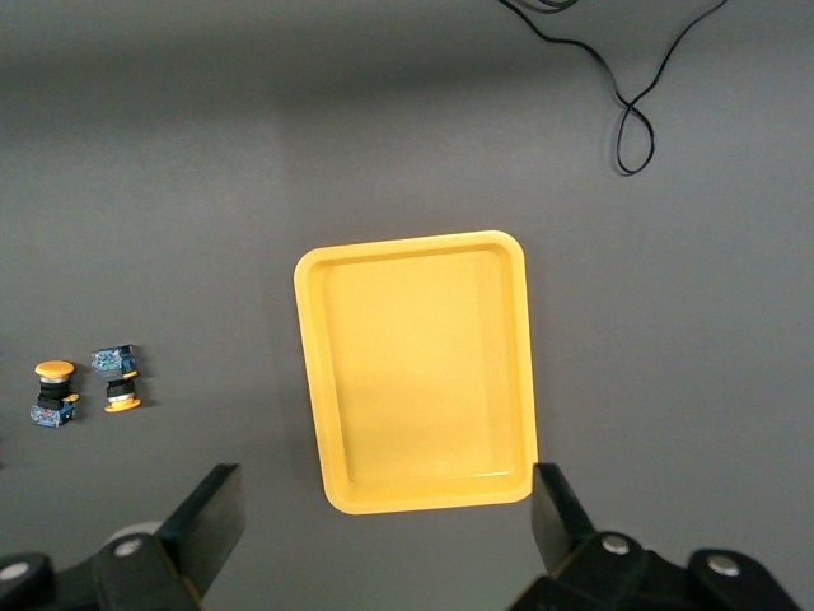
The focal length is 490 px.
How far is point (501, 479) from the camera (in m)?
0.625
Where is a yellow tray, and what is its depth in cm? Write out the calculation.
Position in the image: (413, 369)
Edges: (406, 239), (431, 508)
Size in the image = sqrt((431 - 406)^2 + (508 - 239)^2) = 270 px
Physical size ≈ 33.5 cm
Distance from the camera = focal length * physical size / size in the image = 490 * 33.5 / 270 = 60.8 cm
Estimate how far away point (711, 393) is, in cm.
60.5
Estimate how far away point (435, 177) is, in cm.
57.5
